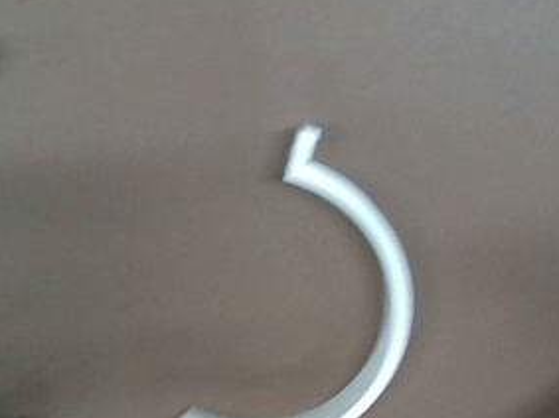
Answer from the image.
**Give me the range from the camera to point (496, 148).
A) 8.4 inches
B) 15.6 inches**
B

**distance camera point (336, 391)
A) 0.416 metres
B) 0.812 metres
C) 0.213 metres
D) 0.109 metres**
A

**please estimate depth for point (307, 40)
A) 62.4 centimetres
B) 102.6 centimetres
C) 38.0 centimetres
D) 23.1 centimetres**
C

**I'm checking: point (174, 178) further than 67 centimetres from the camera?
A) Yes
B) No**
B

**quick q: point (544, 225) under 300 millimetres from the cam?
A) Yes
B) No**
B

